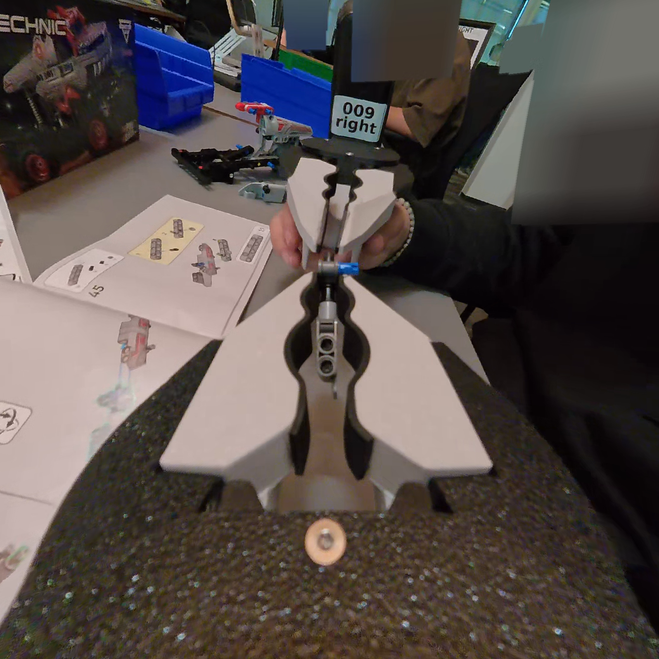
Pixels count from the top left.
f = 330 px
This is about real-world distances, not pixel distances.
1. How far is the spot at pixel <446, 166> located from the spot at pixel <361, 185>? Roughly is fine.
Approx. 49 inches.
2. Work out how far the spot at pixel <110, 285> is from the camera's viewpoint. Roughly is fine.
Approx. 9 inches.
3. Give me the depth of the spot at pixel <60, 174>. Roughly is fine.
Approx. 12 inches.
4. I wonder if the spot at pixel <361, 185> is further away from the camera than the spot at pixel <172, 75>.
No.
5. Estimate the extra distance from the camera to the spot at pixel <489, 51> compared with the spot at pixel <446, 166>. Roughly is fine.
Approx. 114 inches.
